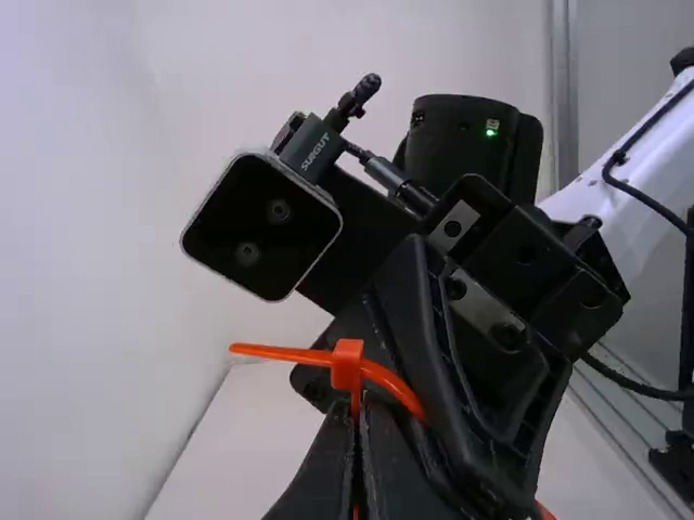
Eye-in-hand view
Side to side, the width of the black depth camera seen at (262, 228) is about 4 cm.
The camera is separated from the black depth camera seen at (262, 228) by 14 cm.
